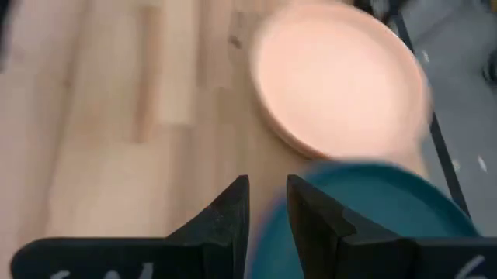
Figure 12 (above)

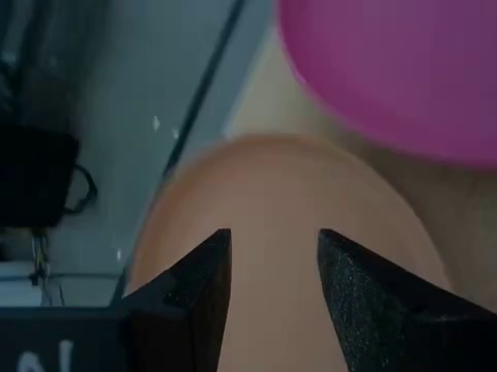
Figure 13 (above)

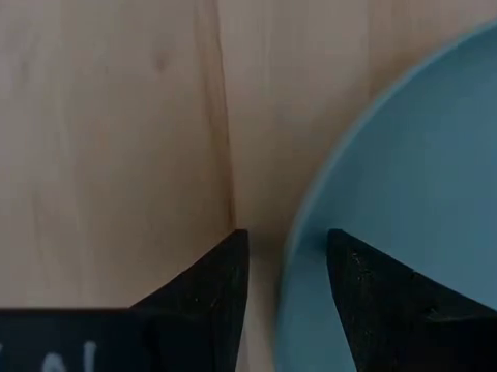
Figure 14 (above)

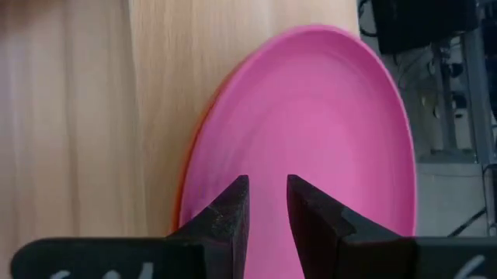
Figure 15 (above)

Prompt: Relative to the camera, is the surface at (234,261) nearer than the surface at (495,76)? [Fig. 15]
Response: Yes.

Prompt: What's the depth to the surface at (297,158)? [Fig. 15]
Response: 15.8cm.

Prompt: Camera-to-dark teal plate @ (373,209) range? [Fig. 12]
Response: 21.2cm.

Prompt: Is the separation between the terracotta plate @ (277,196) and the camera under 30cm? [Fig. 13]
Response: Yes.

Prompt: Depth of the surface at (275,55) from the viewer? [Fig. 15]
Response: 13.2cm.

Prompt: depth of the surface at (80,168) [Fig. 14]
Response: 9.9cm.

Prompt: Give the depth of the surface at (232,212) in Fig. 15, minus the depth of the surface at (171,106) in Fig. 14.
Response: -3.0cm.

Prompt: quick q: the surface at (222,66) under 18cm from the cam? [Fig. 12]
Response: No.

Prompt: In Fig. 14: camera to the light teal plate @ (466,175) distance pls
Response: 11.4cm.

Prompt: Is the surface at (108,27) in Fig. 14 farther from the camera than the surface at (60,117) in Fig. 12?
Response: No.

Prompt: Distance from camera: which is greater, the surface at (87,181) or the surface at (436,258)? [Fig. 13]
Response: The surface at (87,181).

